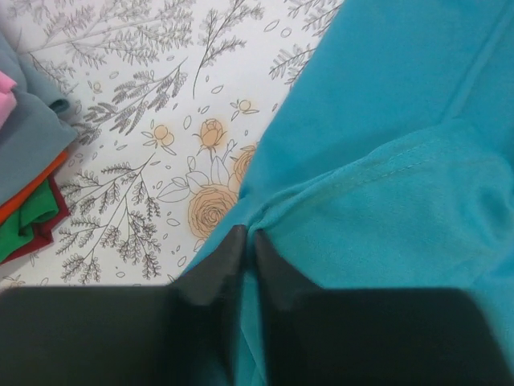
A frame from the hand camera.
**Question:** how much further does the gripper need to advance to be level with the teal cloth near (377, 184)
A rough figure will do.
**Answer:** Only counting the approach direction, the teal cloth near (377, 184) is forward of the fingertip plane by 3 centimetres.

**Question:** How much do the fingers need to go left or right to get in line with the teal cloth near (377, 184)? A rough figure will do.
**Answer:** The lateral move that lines the hand up with the teal cloth near (377, 184) is 7 centimetres to the right.

